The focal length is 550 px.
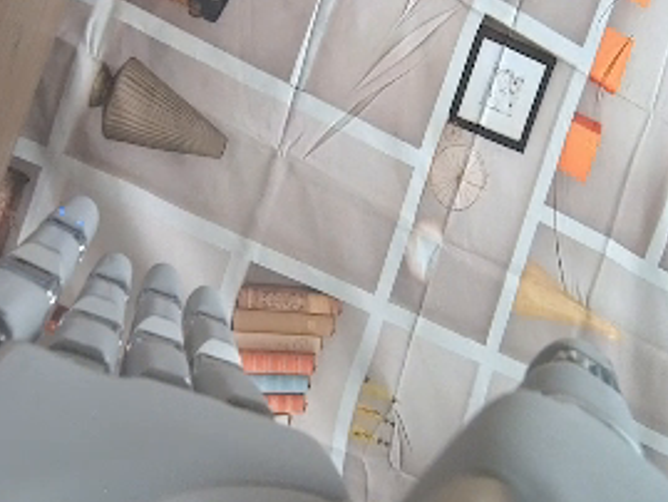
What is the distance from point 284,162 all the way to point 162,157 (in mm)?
122

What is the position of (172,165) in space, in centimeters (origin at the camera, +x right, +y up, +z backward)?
(-15.9, 7.7, -51.9)

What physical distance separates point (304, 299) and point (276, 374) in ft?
0.246

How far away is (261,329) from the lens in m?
0.553

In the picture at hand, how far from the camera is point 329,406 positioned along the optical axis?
1.899 feet

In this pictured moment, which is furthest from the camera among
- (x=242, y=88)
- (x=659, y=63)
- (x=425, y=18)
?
(x=659, y=63)

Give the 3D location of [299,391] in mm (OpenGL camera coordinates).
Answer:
(-39, -133, -567)

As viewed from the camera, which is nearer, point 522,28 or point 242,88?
point 242,88

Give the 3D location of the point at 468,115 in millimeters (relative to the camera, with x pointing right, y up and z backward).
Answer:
(137, 134, -626)

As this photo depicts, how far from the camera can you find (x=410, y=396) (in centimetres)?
61.0

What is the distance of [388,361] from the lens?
23.62 inches

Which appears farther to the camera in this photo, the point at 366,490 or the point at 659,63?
the point at 659,63

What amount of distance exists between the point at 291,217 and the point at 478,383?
267 mm

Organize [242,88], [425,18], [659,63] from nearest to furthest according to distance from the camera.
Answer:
[242,88] → [425,18] → [659,63]

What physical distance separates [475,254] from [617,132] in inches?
8.46

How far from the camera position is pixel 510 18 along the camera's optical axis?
0.641 metres

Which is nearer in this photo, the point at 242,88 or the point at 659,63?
the point at 242,88

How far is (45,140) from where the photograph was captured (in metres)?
0.476

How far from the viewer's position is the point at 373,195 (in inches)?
23.27

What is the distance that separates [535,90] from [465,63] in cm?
8.7

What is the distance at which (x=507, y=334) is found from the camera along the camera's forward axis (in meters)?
0.648

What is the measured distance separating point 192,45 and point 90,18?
9.8 centimetres

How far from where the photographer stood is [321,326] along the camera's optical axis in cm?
57.5
